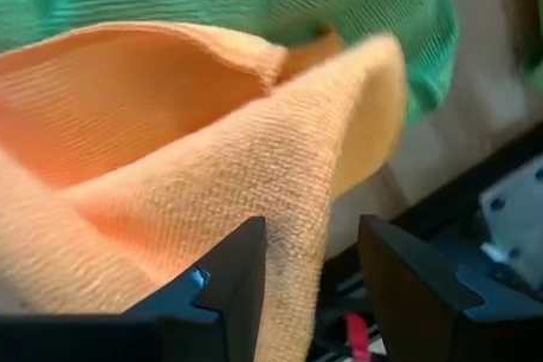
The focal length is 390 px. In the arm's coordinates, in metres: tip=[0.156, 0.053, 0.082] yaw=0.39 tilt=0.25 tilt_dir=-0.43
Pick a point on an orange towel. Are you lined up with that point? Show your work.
Orange towel: at (293, 215)
Where the gripper would land: (322, 233)
Offset right in the image ≈ -0.008 m
Offset up in the image ≈ 0.004 m
Image right, in the arm's axes = (cos(yaw), sin(yaw)) = (cos(0.39), sin(0.39)) = (0.925, 0.380)
Image up, in the arm's axes = (-sin(yaw), cos(yaw)) = (-0.380, 0.925)
Move = offset right × image right + offset up × image up = -0.008 × (0.925, 0.380) + 0.004 × (-0.380, 0.925) = (-0.009, 0.001) m
Goal = tip + move = (0.156, 0.053) + (-0.009, 0.001) = (0.147, 0.054) m
Length of the move = √((-0.009)² + 0.001²) = 0.009 m
Lined up (within 0.02 m)? 0.009 < 0.02, so yes
